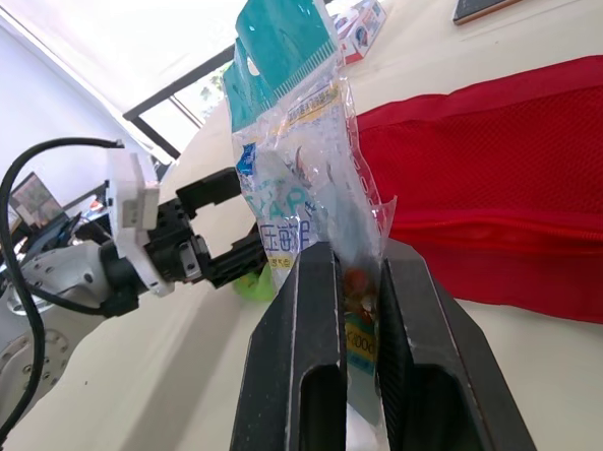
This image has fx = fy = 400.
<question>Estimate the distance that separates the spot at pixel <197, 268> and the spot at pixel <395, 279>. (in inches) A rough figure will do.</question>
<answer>roughly 9 inches</answer>
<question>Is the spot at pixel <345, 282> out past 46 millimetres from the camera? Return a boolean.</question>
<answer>True</answer>
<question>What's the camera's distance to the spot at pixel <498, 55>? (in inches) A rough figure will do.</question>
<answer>Around 13 inches.</answer>
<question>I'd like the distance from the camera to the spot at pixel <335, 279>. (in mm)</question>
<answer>The camera is 73 millimetres from the spot at pixel <335, 279>.</answer>
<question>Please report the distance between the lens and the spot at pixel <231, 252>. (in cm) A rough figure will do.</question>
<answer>Its depth is about 29 centimetres.</answer>
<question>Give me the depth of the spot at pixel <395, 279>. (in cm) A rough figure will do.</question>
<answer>I'd estimate 7 centimetres.</answer>
